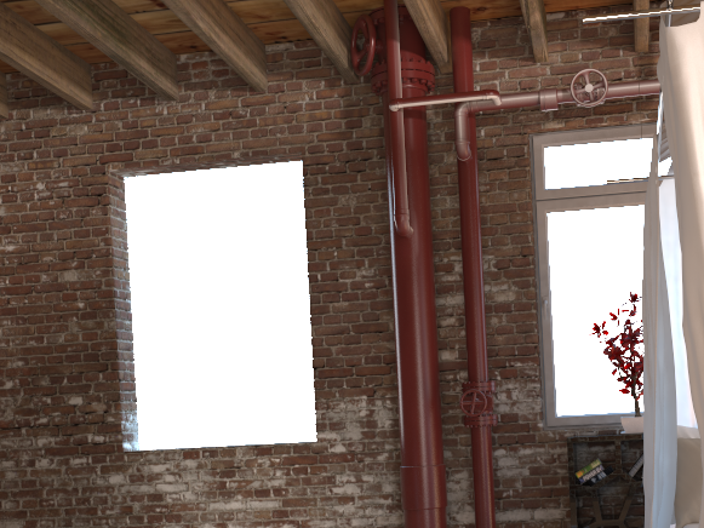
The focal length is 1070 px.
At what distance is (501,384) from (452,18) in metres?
2.16

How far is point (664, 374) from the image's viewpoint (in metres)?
4.43

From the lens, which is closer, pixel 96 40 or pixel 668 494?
pixel 668 494

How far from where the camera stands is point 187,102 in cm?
713

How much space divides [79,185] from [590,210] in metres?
3.28

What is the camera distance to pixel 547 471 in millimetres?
6250

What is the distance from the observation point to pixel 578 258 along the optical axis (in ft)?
21.2

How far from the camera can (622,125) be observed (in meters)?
6.48

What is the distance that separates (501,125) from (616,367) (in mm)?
1622

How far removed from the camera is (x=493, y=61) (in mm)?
6641

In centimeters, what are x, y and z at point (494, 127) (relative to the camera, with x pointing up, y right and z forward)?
(82, 86, 659)

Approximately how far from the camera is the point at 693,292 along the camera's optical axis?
2837 millimetres

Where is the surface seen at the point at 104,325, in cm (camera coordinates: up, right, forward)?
(-41, -158, 711)

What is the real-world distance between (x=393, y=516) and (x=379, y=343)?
1.07 m

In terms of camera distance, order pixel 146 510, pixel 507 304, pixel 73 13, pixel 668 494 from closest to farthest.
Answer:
1. pixel 668 494
2. pixel 73 13
3. pixel 507 304
4. pixel 146 510

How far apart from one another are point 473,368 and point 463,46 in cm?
188

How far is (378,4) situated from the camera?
21.2ft

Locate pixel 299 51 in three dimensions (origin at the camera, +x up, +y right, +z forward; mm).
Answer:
(1298, -315, 6971)

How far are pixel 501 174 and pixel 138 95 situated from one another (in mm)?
2398

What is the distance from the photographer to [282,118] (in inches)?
274

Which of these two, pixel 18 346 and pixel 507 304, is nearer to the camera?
pixel 507 304

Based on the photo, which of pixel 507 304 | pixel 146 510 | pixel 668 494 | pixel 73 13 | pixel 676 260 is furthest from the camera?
pixel 146 510

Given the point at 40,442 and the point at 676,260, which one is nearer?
the point at 676,260
